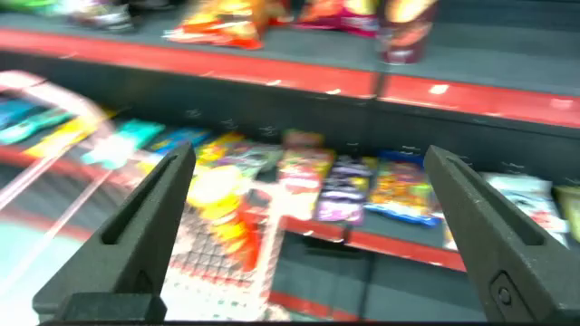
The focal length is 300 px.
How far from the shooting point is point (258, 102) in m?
0.921

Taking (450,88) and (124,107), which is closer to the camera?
(450,88)

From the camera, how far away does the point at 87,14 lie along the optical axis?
0.608 meters

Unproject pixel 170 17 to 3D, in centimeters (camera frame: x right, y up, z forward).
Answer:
(-28.4, 35.8, 69.6)

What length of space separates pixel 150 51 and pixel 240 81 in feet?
0.656

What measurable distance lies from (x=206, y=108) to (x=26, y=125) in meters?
0.641

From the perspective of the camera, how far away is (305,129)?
0.941 meters

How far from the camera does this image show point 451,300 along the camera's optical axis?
1.010 metres

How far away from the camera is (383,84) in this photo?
0.463 meters

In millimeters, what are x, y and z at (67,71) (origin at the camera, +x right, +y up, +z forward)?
(-791, 346, 1038)

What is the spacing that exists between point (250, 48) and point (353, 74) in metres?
0.194

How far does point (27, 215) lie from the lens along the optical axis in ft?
4.413

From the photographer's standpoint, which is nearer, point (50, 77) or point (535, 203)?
point (535, 203)

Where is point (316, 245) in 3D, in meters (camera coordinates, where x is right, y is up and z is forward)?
(0.100, -0.296, 1.126)

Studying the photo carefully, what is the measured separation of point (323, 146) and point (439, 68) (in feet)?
1.734

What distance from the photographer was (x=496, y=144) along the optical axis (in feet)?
2.662

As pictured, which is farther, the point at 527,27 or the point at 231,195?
the point at 527,27

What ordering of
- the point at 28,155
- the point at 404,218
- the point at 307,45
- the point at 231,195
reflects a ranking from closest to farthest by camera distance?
the point at 231,195
the point at 307,45
the point at 404,218
the point at 28,155

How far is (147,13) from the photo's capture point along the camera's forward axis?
71.7cm

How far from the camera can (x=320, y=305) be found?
3.283 feet

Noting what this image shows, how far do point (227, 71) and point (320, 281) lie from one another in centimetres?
80.6

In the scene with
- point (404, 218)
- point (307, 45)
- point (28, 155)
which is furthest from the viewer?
point (28, 155)
